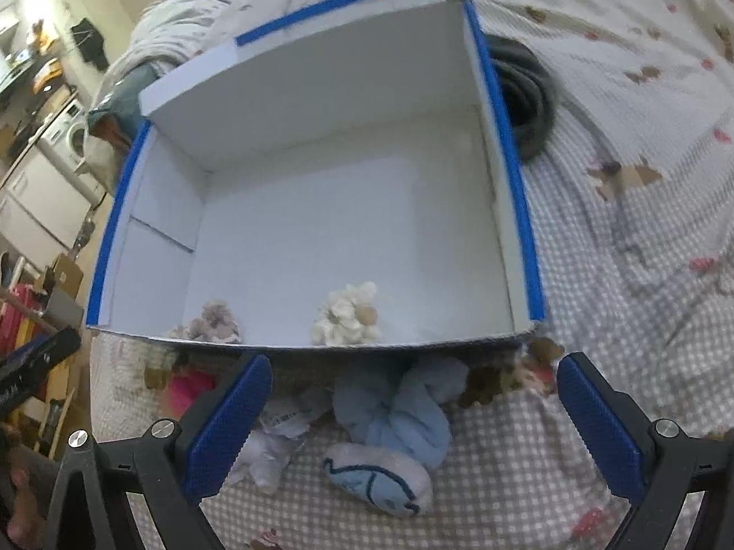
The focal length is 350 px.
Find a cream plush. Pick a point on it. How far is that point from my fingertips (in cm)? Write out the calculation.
Where the fingertips would meet: pixel (419, 353), depth ≈ 12.9 cm
Cream plush: pixel (349, 315), depth ≈ 23.1 cm
Forward = object depth - fingertip depth = 23.1 - 12.9 = 10.2 cm
Right of the fingertips ≈ -4.7 cm
Down from the fingertips ≈ 0.3 cm
Total distance = √(forward² + right² + down²) = √(10.2² + (-4.7)² + 0.3²) = 11.2 cm
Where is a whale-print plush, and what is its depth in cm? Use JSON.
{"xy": [383, 479], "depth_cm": 14.7}
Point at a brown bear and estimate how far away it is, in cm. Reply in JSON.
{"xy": [493, 383], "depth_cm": 21.0}
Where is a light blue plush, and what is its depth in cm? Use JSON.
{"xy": [402, 411], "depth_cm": 17.9}
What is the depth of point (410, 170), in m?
0.300
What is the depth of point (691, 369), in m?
0.153
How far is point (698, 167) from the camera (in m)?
0.241
